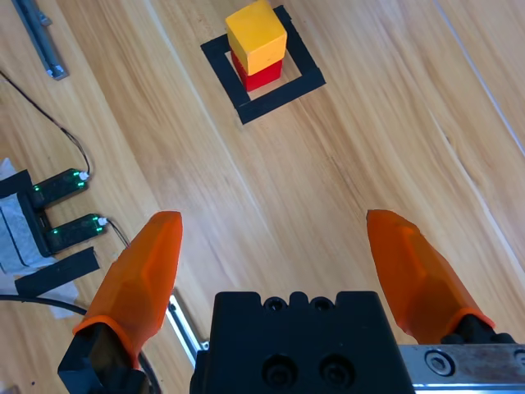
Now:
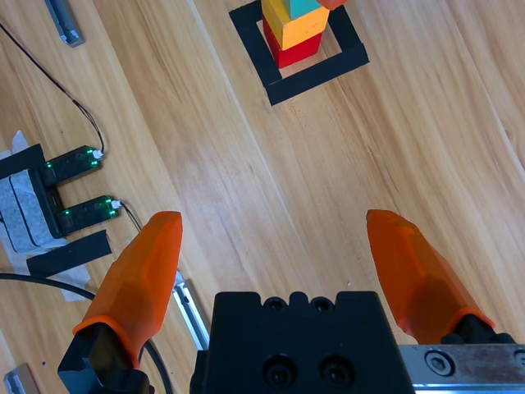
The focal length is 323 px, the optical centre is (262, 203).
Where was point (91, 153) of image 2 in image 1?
[77, 175]
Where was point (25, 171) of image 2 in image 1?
[14, 195]
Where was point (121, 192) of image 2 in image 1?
[107, 210]
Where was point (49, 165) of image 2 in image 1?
[37, 188]
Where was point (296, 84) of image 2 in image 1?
[263, 104]
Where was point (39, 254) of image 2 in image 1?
[28, 275]
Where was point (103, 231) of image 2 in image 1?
[91, 248]
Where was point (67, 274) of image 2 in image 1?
[56, 292]
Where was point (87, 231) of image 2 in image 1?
[75, 248]
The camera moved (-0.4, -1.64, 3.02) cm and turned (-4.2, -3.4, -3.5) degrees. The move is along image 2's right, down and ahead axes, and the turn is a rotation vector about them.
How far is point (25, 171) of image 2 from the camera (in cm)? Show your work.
Match in image 1: (14, 195)
Lens distortion: small
With the camera's turn undone = (14, 195) rotated by (4.2, 3.4, 3.5) degrees = (43, 158)
Disparity in x = 43 - 25 = 18 px
Pixels from centre = 43 - 262 = -219 px
Depth = (focal length · move right - pixels from centre · move ahead) / disparity = (323 · (-0.4) - (-219) · 3.02) / 18 = (-129.2 - (-661.38)) / 18 = 532.18 / 18 = 29.6 cm
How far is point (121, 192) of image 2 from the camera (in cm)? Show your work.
Match in image 1: (107, 210)
Lens distortion: small
With the camera's turn undone = (107, 210) rotated by (4.2, 3.4, 3.5) degrees = (130, 178)
Disparity in y = 178 - 192 = -14 px
Pixels from centre = 178 - 203 = -25 px
Depth = (focal length · move down - pixels from centre · move ahead) / disparity = (323 · (-1.64) - (-25) · 3.02) / (-14) = (-529.72 - (-75.5)) / (-14) = -454.22 / (-14) = 32.4 cm
